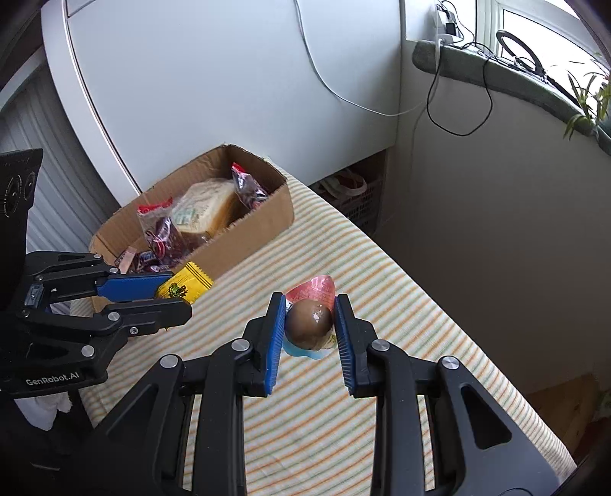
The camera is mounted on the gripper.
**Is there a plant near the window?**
Yes, there is.

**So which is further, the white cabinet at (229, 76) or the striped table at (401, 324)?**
the white cabinet

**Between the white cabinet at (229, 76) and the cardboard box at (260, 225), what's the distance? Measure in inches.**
9.6 inches

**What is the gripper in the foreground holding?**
It is holding a round brown object between its blue-tipped fingers.

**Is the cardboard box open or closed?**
Open

